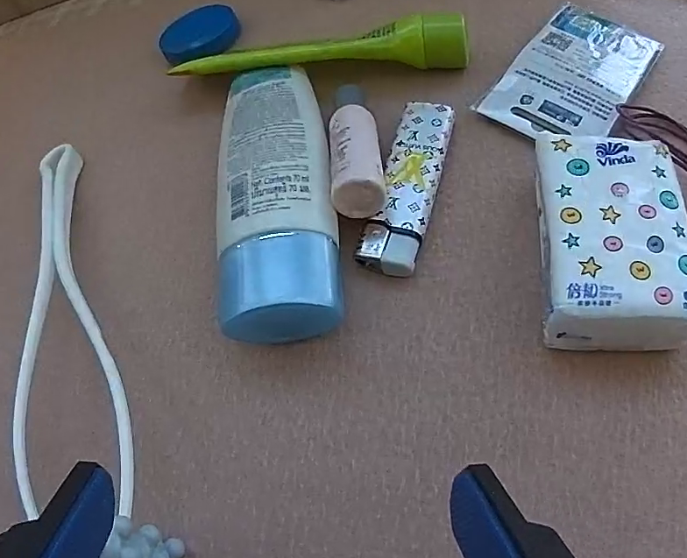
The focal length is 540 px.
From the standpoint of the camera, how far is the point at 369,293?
19.9 cm

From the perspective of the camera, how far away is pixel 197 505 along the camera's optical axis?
0.568 feet

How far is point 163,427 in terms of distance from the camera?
7.47 inches

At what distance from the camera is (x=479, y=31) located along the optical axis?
258 mm

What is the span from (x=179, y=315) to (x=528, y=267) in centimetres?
13.8

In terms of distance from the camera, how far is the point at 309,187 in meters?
0.20

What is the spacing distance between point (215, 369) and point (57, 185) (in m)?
0.14

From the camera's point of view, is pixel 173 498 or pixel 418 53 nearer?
pixel 173 498

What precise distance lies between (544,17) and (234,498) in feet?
0.91

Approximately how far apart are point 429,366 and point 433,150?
8.8cm

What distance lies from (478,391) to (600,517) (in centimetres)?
6.0

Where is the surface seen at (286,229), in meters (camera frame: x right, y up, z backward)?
(-0.019, 0.017, -0.187)

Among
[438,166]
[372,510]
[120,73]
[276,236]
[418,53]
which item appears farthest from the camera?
[120,73]

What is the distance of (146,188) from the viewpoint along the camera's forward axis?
9.92 inches

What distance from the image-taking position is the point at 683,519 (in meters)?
0.14

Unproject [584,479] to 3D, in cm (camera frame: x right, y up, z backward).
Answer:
(7.9, -6.2, -15.2)

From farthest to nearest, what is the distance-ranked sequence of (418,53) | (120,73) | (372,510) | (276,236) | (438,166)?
(120,73), (418,53), (438,166), (276,236), (372,510)

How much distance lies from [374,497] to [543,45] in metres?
0.21

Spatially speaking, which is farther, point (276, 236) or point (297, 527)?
point (276, 236)

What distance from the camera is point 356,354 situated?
0.620 feet

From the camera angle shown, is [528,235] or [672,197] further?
[528,235]

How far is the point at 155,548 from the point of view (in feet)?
0.49

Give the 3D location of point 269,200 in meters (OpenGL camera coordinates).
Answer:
(-0.026, 0.029, -0.194)
